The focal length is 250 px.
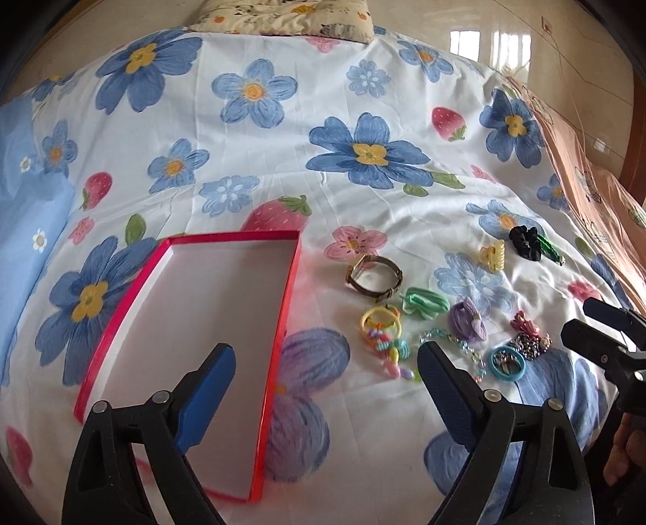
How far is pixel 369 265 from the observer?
28.8 cm

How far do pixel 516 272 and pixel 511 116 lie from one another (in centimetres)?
60.2

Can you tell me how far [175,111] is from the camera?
1.178ft

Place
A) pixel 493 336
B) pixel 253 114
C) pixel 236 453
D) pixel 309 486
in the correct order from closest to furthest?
pixel 309 486 → pixel 236 453 → pixel 493 336 → pixel 253 114

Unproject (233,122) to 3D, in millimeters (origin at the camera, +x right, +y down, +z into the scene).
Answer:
(-191, -315, 417)

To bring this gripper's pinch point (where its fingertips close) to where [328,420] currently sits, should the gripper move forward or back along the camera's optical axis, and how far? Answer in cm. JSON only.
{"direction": "forward", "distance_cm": 3.3}

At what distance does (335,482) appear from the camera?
12.5 centimetres

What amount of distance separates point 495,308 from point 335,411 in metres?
0.204

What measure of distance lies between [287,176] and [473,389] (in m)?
0.441

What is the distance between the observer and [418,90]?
1.560 ft

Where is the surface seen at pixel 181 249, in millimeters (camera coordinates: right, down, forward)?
(-213, -39, 322)

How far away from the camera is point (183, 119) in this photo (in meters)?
0.377

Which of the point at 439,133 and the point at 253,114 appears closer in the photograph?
the point at 253,114

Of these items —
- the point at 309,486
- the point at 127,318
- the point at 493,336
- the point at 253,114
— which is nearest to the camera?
the point at 309,486

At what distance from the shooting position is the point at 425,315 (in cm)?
22.9

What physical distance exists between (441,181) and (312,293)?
382 millimetres

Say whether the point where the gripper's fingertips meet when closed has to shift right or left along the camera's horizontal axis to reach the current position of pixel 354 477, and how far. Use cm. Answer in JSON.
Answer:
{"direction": "right", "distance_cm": 1.9}

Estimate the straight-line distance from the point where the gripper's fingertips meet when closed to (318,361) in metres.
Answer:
0.081

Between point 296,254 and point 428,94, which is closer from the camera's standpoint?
point 296,254

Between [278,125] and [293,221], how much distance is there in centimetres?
26.3

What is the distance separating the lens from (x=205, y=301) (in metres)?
0.258

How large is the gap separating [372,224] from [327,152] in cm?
25.3

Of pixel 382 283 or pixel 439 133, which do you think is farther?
pixel 439 133

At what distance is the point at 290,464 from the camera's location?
0.138 m

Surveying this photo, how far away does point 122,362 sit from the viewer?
0.643ft

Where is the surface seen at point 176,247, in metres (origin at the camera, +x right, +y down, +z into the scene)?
(-0.223, -0.042, 0.322)

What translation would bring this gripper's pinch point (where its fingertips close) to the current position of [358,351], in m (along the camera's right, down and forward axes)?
(0.028, 0.031, 0.076)
